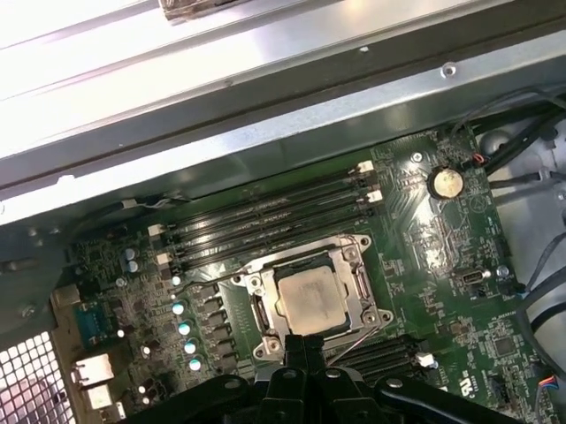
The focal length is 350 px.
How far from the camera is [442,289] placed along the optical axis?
0.25m

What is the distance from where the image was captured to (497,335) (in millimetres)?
246

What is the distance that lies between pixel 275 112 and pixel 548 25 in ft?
0.27

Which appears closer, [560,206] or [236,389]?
[236,389]

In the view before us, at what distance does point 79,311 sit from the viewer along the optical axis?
24.5cm

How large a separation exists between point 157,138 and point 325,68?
0.170ft

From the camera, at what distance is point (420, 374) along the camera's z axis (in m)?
0.24

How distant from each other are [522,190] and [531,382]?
138 mm

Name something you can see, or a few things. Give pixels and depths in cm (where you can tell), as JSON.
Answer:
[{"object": "coin battery", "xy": [444, 183], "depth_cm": 24.0}, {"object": "thin wire locking lever", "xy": [354, 341]}]

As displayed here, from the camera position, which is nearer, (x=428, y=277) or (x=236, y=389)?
(x=236, y=389)

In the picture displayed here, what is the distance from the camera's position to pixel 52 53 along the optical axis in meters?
0.28

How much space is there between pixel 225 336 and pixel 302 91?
194 millimetres

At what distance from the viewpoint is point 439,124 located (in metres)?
0.24

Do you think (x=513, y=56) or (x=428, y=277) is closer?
(x=513, y=56)

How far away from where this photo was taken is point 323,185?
0.25 metres

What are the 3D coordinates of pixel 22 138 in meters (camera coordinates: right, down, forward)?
(-0.207, -0.062, 0.278)

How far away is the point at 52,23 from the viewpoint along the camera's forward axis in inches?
10.90

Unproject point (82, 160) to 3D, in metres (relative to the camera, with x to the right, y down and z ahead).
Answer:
(-0.058, -0.016, 0.102)
